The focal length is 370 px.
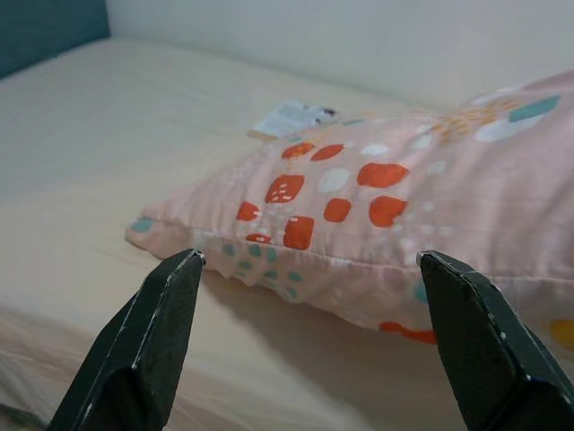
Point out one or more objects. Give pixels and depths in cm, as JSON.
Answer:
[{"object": "small white tag", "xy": [291, 118], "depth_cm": 77.5}]

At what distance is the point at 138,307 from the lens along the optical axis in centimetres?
7.7

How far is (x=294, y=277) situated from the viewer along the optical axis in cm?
28.6

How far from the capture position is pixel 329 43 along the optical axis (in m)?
0.896

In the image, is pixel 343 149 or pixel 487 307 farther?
pixel 343 149

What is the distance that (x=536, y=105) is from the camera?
22.9 cm

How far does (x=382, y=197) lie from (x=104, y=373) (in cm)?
20.9

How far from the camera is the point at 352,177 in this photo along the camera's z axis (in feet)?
0.903

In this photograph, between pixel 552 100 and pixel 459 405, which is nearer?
pixel 459 405

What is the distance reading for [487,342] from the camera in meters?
0.075

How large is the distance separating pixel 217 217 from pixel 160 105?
54.2 centimetres

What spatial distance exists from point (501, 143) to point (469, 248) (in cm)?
7.4

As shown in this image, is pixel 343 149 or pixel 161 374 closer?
pixel 161 374

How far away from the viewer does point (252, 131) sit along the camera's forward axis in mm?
733

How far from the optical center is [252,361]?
1.175 feet

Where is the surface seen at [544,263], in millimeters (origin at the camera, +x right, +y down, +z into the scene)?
(115, 22, 164)

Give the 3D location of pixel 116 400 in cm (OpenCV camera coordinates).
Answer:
(-3.2, 3.4, 6.6)

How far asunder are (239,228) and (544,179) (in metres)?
0.225
